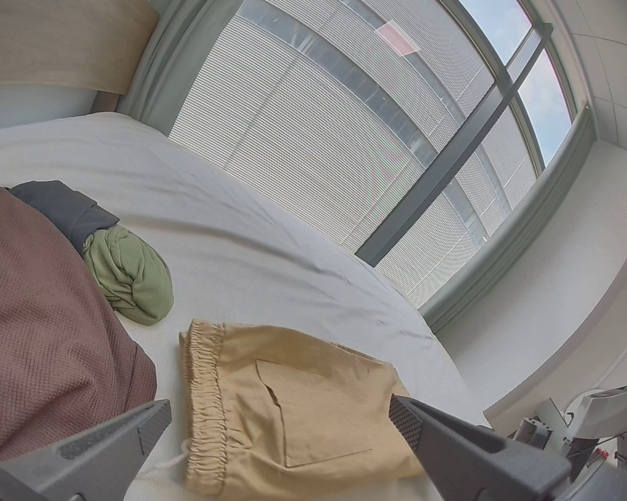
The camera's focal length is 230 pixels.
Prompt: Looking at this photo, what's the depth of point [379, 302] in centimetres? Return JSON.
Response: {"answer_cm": 91.0}

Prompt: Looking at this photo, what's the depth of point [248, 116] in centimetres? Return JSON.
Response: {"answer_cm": 104.3}

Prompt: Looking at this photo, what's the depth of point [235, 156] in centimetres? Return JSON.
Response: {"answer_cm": 111.4}

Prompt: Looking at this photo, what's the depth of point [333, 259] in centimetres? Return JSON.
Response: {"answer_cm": 92.6}

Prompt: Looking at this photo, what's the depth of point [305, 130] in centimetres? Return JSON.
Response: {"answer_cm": 115.8}

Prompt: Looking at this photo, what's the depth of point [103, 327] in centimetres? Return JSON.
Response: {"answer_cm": 14.5}

